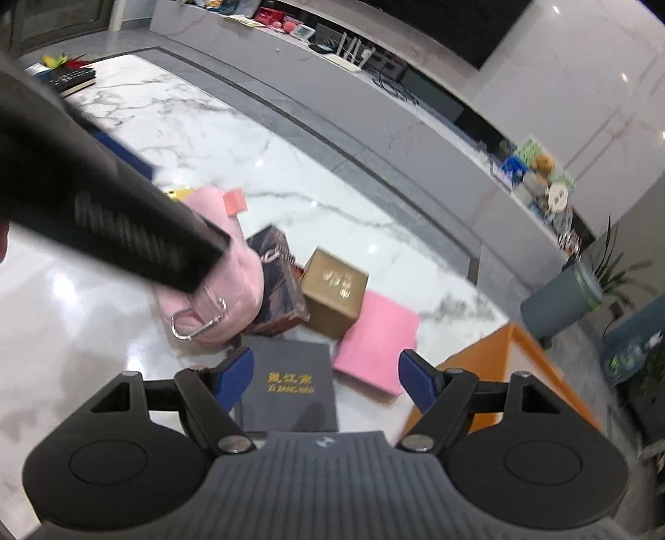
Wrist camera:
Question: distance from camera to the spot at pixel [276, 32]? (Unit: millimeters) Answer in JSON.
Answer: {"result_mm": 1377}

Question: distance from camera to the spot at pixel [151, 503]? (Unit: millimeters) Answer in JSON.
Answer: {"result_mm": 37}

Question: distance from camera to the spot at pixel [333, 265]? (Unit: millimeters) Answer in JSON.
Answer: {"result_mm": 285}

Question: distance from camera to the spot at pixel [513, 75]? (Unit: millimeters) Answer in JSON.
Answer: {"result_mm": 1125}

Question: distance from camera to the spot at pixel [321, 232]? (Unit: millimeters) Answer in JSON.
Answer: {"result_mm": 371}

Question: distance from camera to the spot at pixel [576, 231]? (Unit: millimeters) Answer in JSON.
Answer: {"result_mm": 1399}

